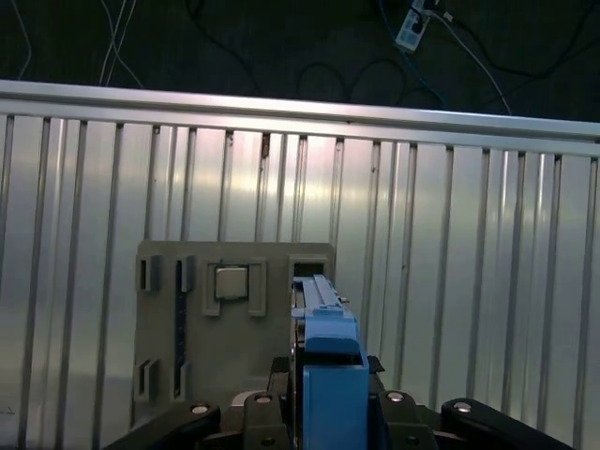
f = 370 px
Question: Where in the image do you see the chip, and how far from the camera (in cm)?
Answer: x=230, y=281, 38.1 cm

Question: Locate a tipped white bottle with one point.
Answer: I don't see the tipped white bottle anywhere in the frame.

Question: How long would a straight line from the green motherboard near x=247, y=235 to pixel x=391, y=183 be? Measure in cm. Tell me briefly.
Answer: I can't see the green motherboard here.

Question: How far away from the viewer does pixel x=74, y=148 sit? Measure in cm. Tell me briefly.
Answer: Roughly 40.1 cm.

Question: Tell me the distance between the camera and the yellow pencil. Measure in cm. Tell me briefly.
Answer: There isn't a yellow pencil in this view.

